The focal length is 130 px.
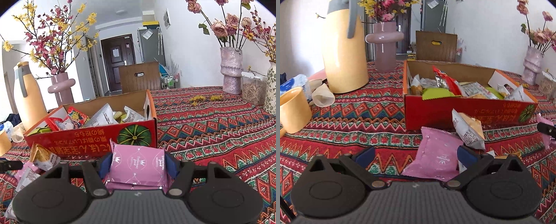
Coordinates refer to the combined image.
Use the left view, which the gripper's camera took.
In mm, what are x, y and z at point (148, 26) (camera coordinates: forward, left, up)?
(2442, -253, 2378)

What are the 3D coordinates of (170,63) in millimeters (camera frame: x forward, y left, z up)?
(2303, -642, 1223)

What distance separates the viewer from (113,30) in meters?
3.572

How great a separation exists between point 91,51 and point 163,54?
2.272m

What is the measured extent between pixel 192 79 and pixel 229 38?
1.067 metres

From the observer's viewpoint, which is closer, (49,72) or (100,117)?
(100,117)

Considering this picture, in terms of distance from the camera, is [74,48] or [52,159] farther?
[74,48]

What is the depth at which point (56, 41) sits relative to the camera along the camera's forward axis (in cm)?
39.3

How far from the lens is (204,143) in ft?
0.760

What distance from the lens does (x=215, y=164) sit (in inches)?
3.03

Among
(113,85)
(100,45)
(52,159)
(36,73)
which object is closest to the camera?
(52,159)

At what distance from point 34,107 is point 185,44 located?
1675mm

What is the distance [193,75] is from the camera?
1316 mm

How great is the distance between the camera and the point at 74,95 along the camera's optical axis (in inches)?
105.70

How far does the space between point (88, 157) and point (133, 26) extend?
15.742ft

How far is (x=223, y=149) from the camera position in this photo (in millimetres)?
202

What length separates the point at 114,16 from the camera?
9.431ft

